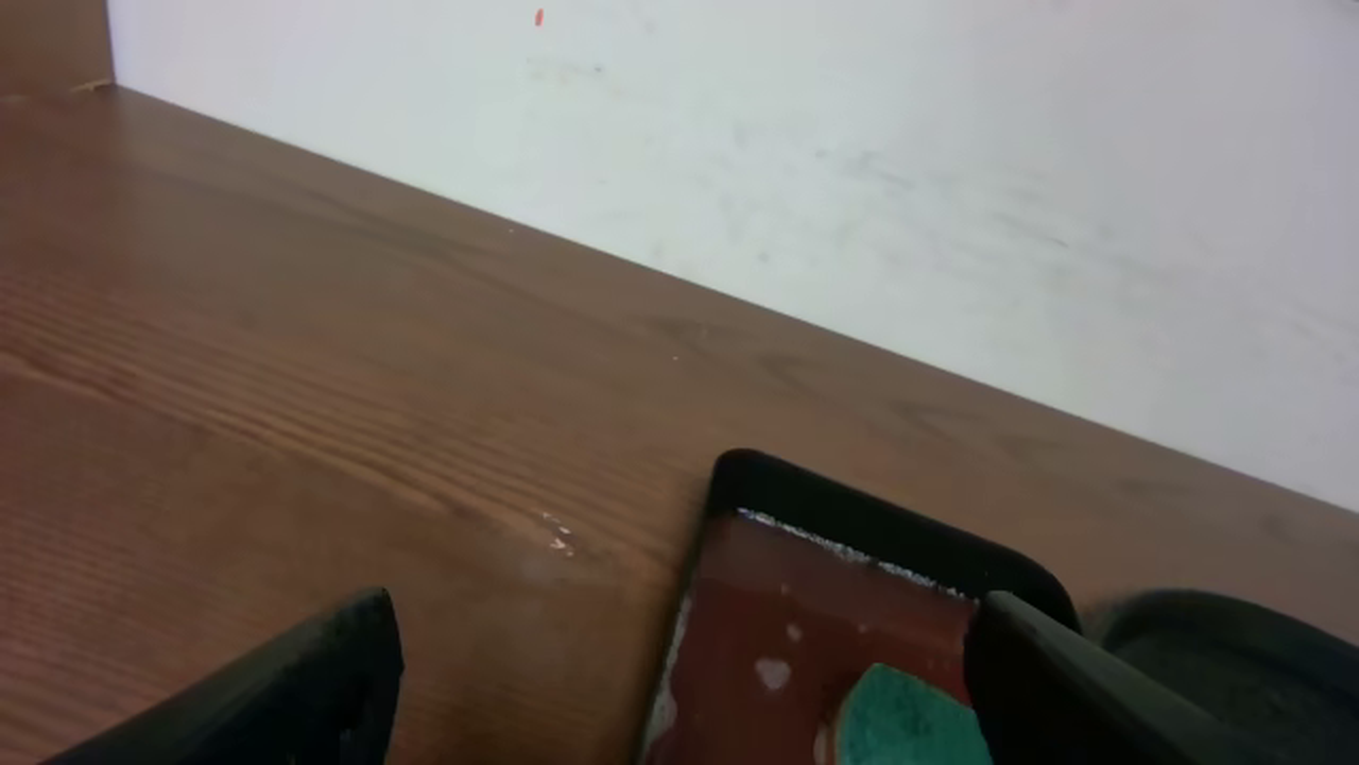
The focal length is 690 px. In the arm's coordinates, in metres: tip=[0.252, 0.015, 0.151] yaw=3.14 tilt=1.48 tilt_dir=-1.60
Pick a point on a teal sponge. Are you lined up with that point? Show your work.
Teal sponge: at (903, 725)
Where the gripper would land if it went straight down: below the picture
Error right in the picture ≈ 0.131 m
Error up in the picture ≈ 0.087 m
Picture right, in the arm's axes = (cos(yaw), sin(yaw)) = (cos(3.14), sin(3.14)) = (-1.000, 0.002)
Picture up, in the arm's axes = (-sin(yaw), cos(yaw)) = (-0.002, -1.000)
Move = error right × picture right + error up × picture up = 0.131 × (-1.000, 0.002) + 0.087 × (-0.002, -1.000) = (-0.131, -0.087) m
Goal = tip + move = (0.252, 0.015) + (-0.131, -0.087) = (0.121, -0.072) m
Length of the move = √((-0.131)² + (-0.087)²) = 0.157 m
Lined up (within 0.02 m)? 0.157 ≥ 0.02, so no
